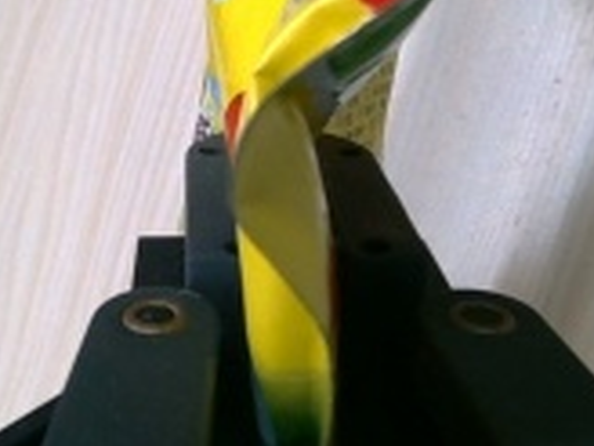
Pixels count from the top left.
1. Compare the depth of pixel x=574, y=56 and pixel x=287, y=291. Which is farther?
Pixel x=574, y=56.
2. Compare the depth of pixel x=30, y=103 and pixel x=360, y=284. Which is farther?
Pixel x=30, y=103.
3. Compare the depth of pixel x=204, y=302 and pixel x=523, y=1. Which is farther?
Pixel x=523, y=1.
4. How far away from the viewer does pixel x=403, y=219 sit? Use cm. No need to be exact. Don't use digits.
Nine centimetres.
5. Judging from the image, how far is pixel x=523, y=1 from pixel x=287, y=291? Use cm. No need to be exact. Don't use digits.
Eighteen centimetres.
